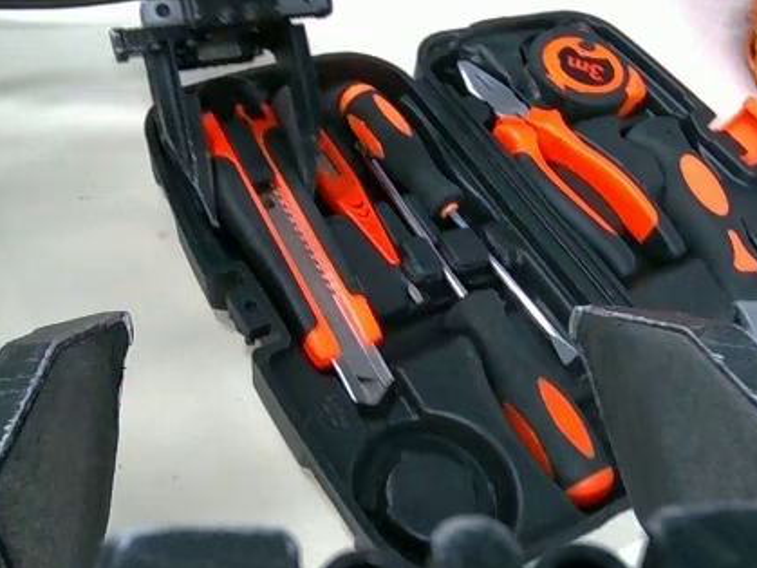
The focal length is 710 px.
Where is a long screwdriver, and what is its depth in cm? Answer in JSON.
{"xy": [544, 416], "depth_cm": 26.4}
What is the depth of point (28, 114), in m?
0.340
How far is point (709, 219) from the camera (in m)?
0.327
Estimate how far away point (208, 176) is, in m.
0.293
